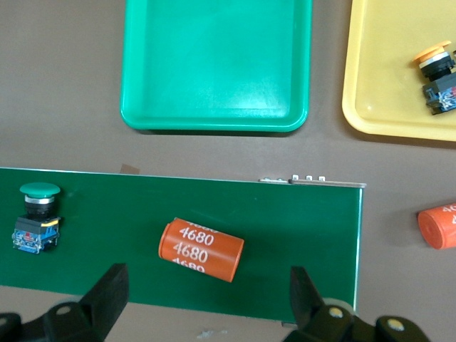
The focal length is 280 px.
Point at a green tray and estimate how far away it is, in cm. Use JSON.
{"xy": [211, 64], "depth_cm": 38.7}
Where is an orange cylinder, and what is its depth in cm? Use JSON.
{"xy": [208, 251], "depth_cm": 23.2}
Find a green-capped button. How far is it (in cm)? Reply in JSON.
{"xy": [35, 190], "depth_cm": 32.6}
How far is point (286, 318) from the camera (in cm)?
29.7
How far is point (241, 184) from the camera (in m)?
0.31
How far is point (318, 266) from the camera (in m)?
0.29
